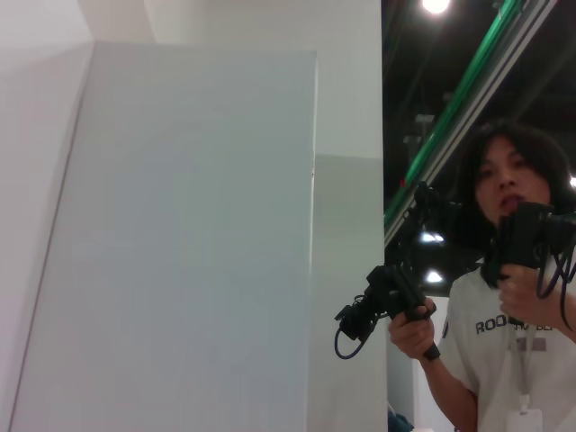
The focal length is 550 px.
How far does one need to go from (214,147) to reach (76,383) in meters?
0.401

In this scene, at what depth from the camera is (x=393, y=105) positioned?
5285mm

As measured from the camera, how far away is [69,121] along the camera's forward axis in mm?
858

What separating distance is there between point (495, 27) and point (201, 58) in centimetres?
285.5

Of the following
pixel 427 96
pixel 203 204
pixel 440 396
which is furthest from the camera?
pixel 427 96

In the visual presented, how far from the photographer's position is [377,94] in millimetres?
2294

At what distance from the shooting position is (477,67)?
3.593 m

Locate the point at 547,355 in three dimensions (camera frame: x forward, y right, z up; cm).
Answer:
(92.0, 44.1, -22.7)

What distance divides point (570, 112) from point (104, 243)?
461.5 cm

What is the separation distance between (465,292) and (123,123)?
73.0 centimetres

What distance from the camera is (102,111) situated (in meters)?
0.886

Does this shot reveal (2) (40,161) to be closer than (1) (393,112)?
Yes

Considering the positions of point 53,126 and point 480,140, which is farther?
point 480,140

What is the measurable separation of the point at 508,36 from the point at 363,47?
1283mm

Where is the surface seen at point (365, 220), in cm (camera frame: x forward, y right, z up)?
(209.6, 32.0, -0.5)

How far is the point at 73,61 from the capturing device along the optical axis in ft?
2.856

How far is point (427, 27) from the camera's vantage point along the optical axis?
13.776 feet

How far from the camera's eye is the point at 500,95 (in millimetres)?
4535

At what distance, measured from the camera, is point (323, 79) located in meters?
2.311

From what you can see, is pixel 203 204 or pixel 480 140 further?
pixel 480 140

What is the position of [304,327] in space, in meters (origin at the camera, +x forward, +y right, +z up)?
(0.788, 0.032, -0.156)

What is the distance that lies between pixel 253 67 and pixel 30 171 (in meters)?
0.407

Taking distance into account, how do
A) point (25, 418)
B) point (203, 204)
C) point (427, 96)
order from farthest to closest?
point (427, 96), point (203, 204), point (25, 418)
